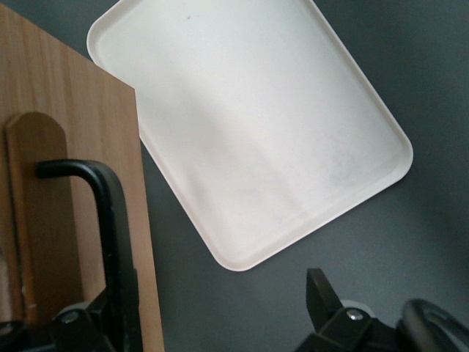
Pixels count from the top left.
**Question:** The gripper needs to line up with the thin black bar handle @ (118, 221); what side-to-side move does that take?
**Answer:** 4 cm left or so.

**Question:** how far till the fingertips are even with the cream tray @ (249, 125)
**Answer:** 21 cm or so.

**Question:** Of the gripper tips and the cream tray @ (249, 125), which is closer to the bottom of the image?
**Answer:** The gripper tips are closer to the bottom edge than the cream tray @ (249, 125).

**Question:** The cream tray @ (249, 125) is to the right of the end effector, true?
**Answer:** Yes.

